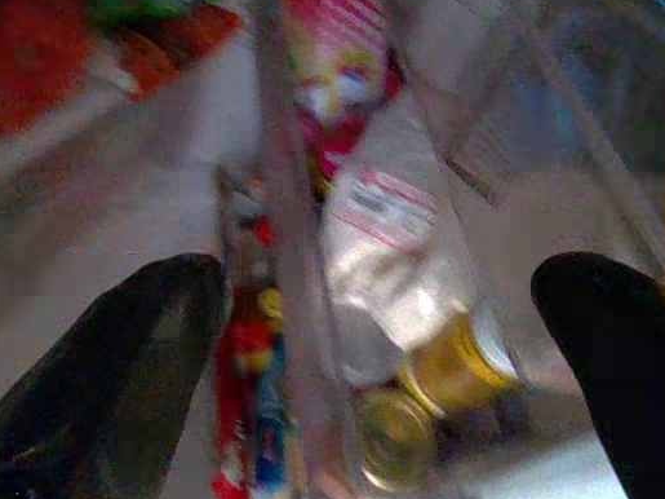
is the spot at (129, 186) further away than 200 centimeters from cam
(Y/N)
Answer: N
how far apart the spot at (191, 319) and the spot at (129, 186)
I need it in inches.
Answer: About 32.1 inches
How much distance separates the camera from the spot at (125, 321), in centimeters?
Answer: About 7.1 centimeters
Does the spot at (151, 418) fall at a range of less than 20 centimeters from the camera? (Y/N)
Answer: Y
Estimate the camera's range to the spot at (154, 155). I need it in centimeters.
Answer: About 85.2 centimeters
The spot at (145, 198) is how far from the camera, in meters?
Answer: About 0.838 meters
